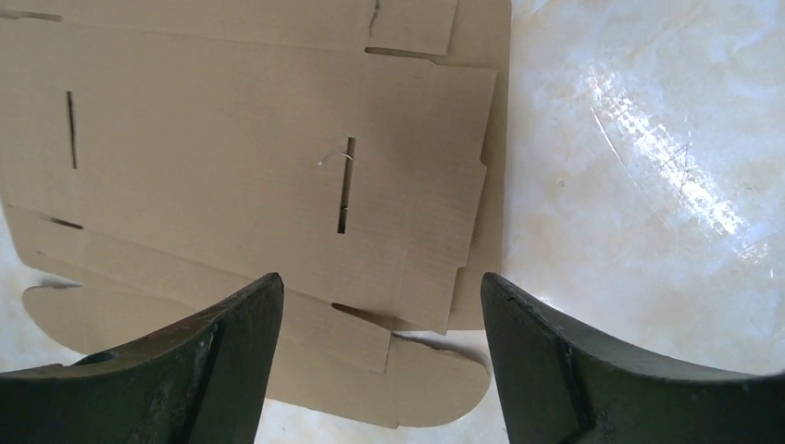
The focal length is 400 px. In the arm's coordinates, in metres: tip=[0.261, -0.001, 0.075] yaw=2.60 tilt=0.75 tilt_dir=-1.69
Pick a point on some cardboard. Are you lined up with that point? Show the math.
Cardboard: pixel (231, 157)
Spot straight below the gripper: (424, 245)
Offset right in the picture ≈ -0.115 m
Offset up in the picture ≈ 0.042 m
Picture right, in the arm's axes = (cos(yaw), sin(yaw)) = (cos(2.60), sin(2.60)) = (-0.857, 0.516)
Picture up, in the arm's axes = (-sin(yaw), cos(yaw)) = (-0.516, -0.857)
Move = offset right × picture right + offset up × picture up = -0.115 × (-0.857, 0.516) + 0.042 × (-0.516, -0.857) = (0.077, -0.095) m
New position = tip + move = (0.261, -0.001) + (0.077, -0.095) = (0.338, -0.096) m
Distance to move = √(0.077² + (-0.095)²) = 0.122 m
Lined up (within 0.02 m)? 0.122 ≥ 0.02, so no
